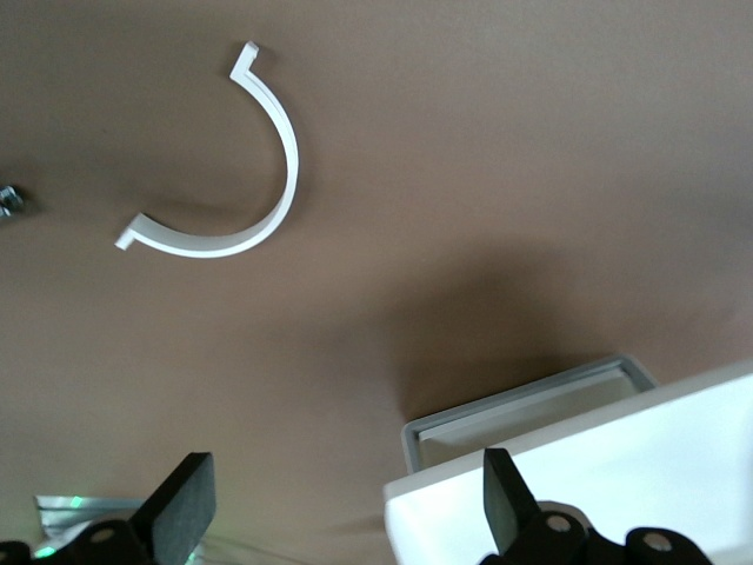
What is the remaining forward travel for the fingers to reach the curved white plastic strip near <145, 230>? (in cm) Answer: 21.7 centimeters from the fingertips.
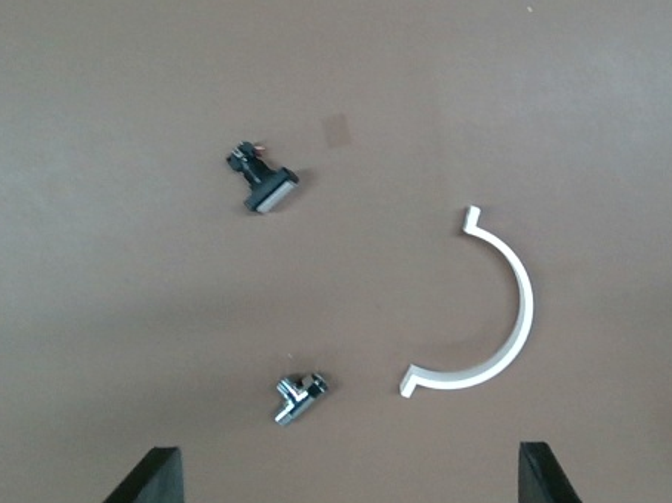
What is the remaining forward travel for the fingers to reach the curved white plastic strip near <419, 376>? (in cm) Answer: 38.1 centimeters from the fingertips.
